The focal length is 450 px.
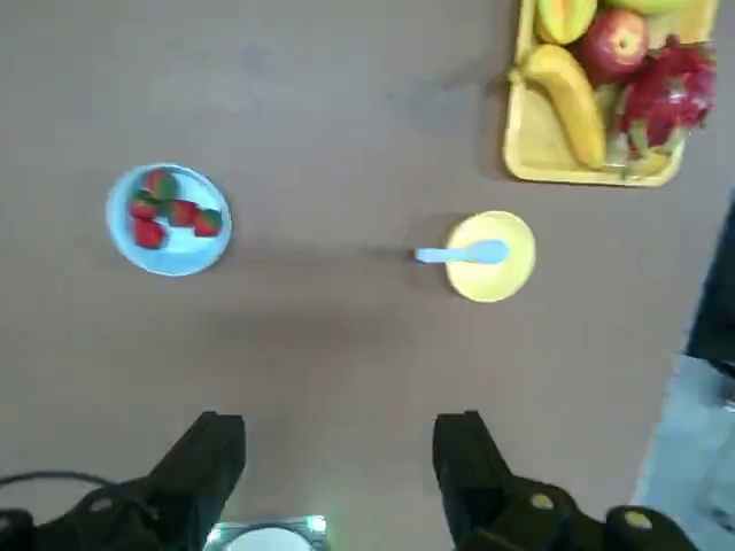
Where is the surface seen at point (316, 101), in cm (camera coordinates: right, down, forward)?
(-6.3, -20.8, 51.5)

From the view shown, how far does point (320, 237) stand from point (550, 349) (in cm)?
39.3

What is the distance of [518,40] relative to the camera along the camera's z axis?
0.521 m

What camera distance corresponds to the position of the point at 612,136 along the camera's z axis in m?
0.566

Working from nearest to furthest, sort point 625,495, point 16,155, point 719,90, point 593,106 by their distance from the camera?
point 16,155 < point 593,106 < point 719,90 < point 625,495

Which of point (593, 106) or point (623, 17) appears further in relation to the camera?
point (593, 106)

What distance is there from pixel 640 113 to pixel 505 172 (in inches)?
6.45

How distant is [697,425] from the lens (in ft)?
6.061

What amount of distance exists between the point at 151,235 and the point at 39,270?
142 millimetres

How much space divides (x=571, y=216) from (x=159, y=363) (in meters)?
0.587

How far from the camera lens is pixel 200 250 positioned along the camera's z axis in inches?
20.25

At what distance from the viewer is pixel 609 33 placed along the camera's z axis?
19.55 inches

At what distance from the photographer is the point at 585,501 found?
783mm

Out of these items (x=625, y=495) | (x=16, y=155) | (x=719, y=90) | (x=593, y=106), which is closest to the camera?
(x=16, y=155)

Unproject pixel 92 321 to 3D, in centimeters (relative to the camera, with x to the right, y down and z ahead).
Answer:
(-33.2, 5.0, 52.5)

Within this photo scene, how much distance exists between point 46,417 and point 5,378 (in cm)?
6.6

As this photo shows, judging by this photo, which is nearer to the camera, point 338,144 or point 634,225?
point 338,144

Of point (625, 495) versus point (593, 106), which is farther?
point (625, 495)

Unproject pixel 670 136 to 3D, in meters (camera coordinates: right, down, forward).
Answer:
(0.343, -0.166, 0.505)

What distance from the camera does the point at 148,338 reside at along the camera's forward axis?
0.544 metres

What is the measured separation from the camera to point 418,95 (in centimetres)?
53.8

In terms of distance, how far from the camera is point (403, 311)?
23.97 inches
